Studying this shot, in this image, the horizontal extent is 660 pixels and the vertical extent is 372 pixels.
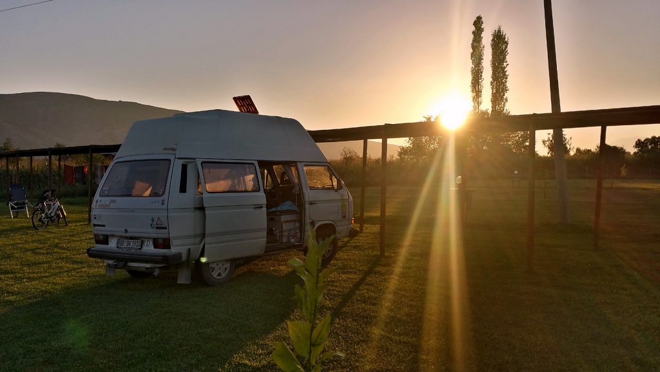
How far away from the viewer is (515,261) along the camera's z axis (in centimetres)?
942

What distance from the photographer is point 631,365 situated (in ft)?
14.2

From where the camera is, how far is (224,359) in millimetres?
4418

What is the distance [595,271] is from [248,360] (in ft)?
23.8

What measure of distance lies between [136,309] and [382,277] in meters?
4.12

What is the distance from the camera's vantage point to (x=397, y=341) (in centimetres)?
491

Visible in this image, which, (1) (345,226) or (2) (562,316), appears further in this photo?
(1) (345,226)

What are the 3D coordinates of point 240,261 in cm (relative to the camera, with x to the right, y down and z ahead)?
(-157, 131, 756)

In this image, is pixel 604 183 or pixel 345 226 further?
pixel 604 183

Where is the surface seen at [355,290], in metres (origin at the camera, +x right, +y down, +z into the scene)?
(0.42, 1.70, 7.06)

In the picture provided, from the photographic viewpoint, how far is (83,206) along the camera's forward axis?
76.9 ft

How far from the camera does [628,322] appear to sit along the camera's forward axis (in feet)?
18.5

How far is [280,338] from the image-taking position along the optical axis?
5.00 m

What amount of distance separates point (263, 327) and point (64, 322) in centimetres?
261

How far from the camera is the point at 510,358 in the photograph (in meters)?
4.47

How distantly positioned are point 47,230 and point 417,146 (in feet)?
158

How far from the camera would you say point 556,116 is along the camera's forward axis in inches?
332

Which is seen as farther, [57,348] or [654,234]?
[654,234]

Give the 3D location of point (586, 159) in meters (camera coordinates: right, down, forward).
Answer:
(28.17, -2.94, 47.56)

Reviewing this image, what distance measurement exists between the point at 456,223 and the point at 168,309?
12010 millimetres

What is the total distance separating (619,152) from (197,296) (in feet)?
206

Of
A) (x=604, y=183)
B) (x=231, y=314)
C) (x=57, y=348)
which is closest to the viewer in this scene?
(x=57, y=348)

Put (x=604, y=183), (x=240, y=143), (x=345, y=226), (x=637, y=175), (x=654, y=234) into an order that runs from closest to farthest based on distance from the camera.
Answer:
1. (x=240, y=143)
2. (x=345, y=226)
3. (x=654, y=234)
4. (x=604, y=183)
5. (x=637, y=175)
